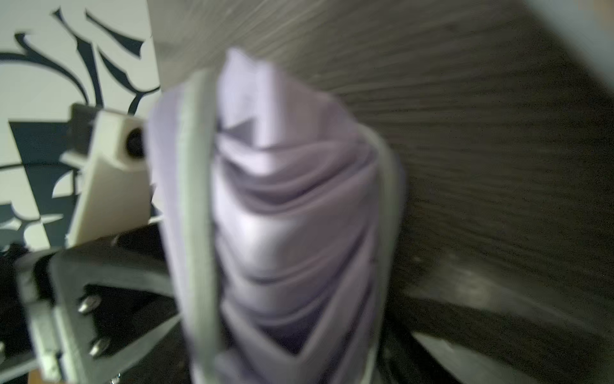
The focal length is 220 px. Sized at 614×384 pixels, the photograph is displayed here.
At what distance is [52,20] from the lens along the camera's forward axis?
45.2 centimetres

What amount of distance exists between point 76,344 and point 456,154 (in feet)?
0.570

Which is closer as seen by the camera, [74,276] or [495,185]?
[495,185]

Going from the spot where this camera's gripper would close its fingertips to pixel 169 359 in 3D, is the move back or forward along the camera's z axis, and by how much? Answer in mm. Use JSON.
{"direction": "back", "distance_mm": 30}

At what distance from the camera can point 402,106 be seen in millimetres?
72

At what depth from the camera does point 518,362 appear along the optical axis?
0.192 ft

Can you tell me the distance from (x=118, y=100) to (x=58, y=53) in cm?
12.2

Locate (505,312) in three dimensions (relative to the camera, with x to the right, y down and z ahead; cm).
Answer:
(5.8, 3.0, 5.9)

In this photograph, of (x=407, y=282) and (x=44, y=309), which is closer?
(x=407, y=282)

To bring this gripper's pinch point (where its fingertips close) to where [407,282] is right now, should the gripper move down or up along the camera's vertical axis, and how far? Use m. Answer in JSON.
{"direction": "up", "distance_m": 0.019}

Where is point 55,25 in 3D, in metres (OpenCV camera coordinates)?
(-0.510, -0.336, 0.456)

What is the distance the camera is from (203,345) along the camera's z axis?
0.201 feet

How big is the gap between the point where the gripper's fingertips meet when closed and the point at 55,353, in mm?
130

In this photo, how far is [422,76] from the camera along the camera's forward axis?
65mm

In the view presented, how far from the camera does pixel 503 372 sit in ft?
0.202

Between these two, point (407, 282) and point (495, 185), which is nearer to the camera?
point (495, 185)

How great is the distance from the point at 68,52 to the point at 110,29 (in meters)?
0.100

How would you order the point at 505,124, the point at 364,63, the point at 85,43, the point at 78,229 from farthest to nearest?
the point at 85,43, the point at 78,229, the point at 364,63, the point at 505,124

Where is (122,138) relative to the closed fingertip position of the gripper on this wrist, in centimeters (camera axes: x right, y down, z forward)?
(-10.4, -8.2, 3.3)

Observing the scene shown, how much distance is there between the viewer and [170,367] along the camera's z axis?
0.064m

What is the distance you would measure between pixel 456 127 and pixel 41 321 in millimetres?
198

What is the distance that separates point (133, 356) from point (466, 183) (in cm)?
16.2

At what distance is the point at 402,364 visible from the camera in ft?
0.219

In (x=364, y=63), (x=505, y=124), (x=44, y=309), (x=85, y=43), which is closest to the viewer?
(x=505, y=124)

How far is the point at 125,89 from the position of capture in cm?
54.3

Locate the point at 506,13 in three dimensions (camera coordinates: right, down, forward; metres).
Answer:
(0.049, -0.039, 0.050)

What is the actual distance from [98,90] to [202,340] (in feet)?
2.274
